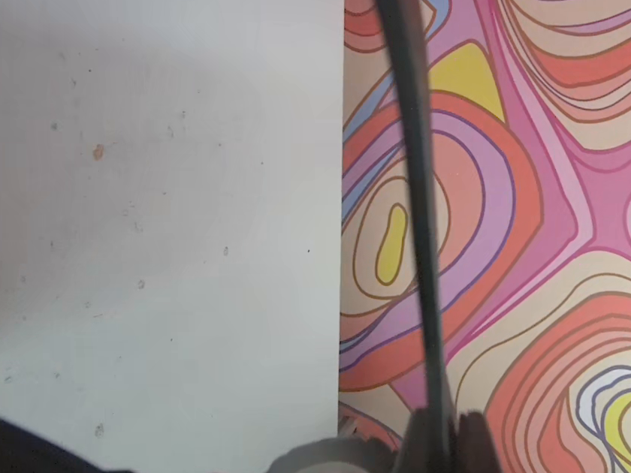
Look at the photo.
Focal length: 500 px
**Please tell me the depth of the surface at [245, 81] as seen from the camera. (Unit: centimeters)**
I'd say 39.5 cm.

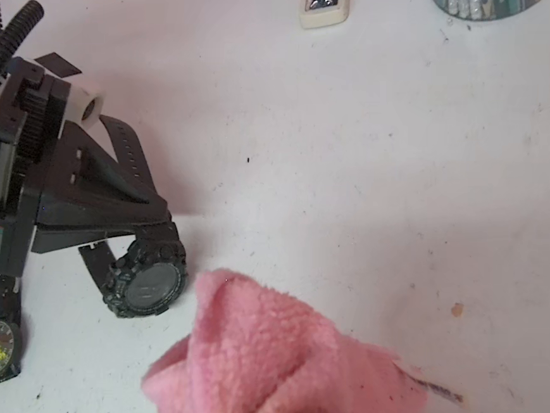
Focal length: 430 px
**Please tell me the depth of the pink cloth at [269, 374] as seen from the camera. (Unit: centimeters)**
I'd say 9.0 cm.

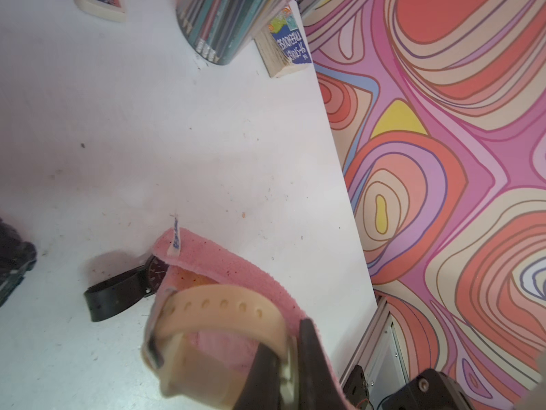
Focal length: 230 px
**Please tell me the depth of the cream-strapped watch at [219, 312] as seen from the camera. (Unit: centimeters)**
I'd say 7.6 cm.

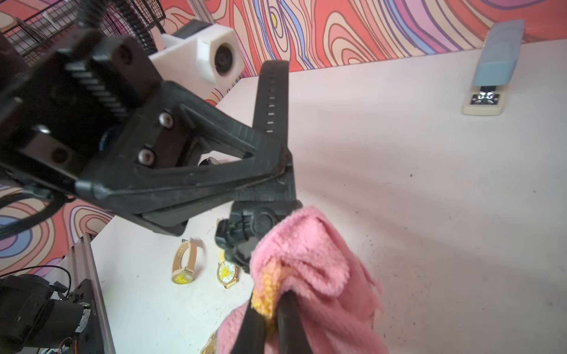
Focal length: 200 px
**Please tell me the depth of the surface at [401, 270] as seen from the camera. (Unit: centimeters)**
I'd say 21.1 cm.

